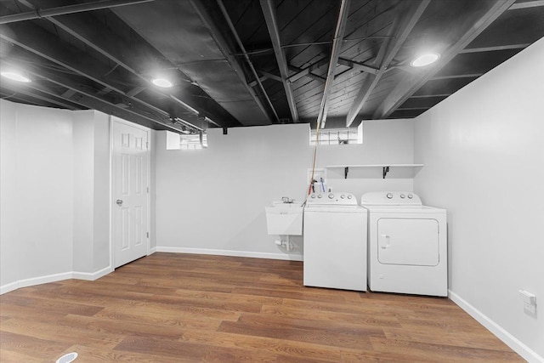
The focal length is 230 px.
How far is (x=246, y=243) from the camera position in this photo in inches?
141

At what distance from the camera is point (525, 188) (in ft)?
4.97

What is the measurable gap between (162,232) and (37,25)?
3002mm

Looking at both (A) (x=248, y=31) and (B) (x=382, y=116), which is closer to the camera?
(A) (x=248, y=31)

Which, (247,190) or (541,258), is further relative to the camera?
(247,190)

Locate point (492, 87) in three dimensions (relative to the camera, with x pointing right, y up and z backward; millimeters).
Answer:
(1745, 740, -1791)

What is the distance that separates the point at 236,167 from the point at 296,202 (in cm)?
109

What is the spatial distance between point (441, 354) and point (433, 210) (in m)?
1.30

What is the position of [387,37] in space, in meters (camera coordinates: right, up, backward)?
(0.79, 0.98, -1.55)

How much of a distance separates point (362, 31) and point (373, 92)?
41.4 inches

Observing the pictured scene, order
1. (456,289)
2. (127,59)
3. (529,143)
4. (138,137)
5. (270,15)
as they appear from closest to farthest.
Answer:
(270,15) < (529,143) < (127,59) < (456,289) < (138,137)

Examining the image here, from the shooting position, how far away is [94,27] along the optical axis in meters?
1.49

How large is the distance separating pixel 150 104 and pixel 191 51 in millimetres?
1486

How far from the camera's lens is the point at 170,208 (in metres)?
3.80

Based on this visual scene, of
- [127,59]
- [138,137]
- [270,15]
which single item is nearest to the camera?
[270,15]

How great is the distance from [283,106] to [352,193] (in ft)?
5.18

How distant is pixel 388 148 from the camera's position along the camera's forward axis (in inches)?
128

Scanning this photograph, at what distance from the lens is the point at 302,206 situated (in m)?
3.18

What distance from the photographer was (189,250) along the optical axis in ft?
12.3

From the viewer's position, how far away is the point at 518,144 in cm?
157

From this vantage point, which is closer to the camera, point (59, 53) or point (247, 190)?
point (59, 53)

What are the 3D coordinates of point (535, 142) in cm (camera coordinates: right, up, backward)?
(169, 25, -146)

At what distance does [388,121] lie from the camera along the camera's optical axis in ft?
10.6
